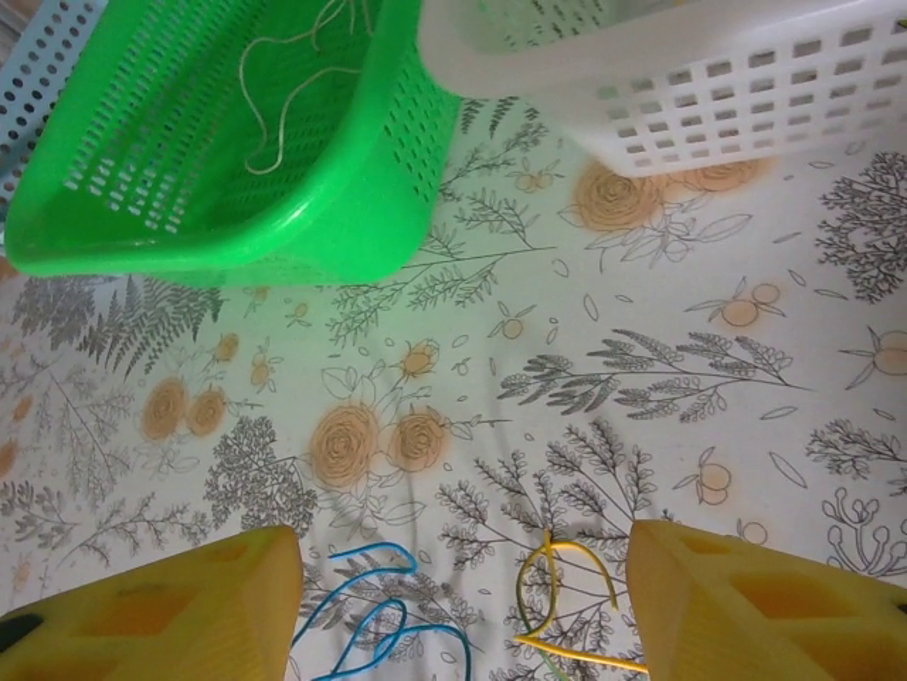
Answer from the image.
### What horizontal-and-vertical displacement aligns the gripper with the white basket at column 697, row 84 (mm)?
Right 70 mm, up 72 mm.

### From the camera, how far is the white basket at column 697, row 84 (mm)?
160 mm.

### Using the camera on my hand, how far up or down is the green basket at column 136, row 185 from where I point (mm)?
Up 12 mm.

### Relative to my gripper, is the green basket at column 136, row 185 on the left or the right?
Left.

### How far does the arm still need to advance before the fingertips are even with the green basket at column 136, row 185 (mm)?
300 mm.

